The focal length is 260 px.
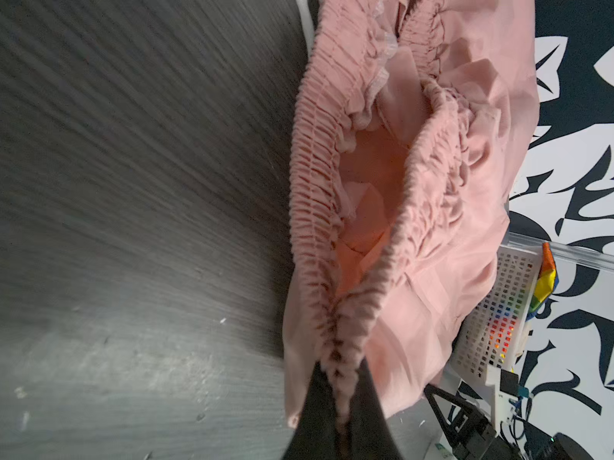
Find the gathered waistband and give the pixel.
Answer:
(316, 191)

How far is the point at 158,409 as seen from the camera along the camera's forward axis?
0.13m

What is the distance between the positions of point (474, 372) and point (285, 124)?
1.909 feet

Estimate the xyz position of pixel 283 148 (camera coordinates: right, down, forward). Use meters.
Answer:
(-0.012, -0.042, 0.142)

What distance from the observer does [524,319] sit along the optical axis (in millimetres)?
449

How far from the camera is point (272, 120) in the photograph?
0.441 ft

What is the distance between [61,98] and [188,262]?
2.64 inches

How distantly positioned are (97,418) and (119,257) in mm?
62

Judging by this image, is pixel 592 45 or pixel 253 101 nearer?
pixel 253 101

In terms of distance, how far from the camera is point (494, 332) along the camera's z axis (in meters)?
0.48

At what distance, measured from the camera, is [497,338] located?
47.3cm

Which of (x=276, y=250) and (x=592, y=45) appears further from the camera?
(x=592, y=45)

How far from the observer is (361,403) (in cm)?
6.8

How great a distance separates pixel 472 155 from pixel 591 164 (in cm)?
57.6

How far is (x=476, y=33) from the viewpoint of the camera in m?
0.18

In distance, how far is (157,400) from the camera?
0.13m

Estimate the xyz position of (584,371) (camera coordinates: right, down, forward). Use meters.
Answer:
(0.727, 0.348, 0.602)

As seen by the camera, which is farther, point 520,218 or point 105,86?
point 520,218
